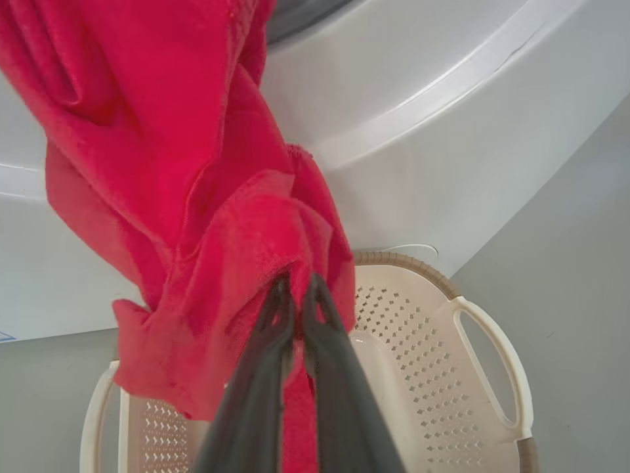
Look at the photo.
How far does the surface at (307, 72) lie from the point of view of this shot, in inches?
7.3 inches
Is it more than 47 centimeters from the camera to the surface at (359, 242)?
nope
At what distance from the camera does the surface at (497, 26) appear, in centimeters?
17.2 centimeters
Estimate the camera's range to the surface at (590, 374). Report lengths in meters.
0.429 meters
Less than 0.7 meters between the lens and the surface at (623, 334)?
yep
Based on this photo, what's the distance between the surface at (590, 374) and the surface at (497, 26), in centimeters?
48.7 centimeters
